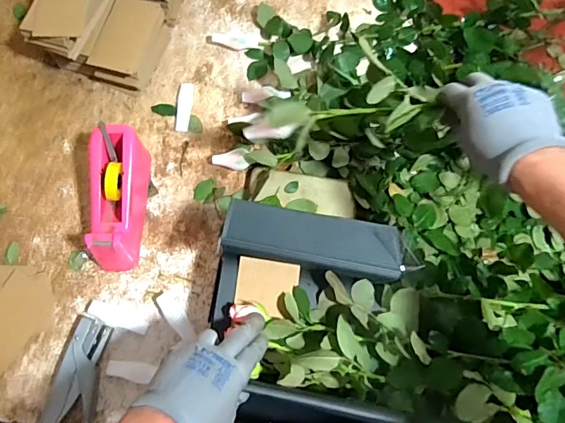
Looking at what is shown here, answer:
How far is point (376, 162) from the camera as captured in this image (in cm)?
73.9

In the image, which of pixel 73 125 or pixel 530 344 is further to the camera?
pixel 73 125

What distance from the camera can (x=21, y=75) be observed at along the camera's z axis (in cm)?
69.7

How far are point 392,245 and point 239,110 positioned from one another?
36.5 centimetres

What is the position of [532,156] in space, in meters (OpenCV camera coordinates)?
(0.223, -0.053, 0.421)

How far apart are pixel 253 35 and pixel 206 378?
0.62m

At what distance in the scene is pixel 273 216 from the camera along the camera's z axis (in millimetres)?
535

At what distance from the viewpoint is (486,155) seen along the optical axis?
1.475 ft

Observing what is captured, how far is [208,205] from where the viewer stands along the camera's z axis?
26.76 inches

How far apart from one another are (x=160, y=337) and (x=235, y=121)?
0.36m

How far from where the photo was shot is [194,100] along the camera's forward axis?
0.73 meters

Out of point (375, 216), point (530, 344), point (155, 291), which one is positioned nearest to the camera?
point (530, 344)

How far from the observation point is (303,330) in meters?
0.54

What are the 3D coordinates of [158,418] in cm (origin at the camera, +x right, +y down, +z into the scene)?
(-10.8, 17.5, 37.0)

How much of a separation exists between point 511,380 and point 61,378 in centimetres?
55.7

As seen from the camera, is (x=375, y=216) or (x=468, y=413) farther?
(x=375, y=216)

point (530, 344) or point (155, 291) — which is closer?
point (530, 344)

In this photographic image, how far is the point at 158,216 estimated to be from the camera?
66.4cm

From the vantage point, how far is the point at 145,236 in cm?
65.2

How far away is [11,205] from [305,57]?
22.59 inches

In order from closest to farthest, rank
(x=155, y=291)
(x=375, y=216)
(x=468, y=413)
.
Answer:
(x=468, y=413) → (x=155, y=291) → (x=375, y=216)

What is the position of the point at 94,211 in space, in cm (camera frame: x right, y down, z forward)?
(-27.1, -0.1, 58.0)

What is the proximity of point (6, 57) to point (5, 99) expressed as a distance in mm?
86
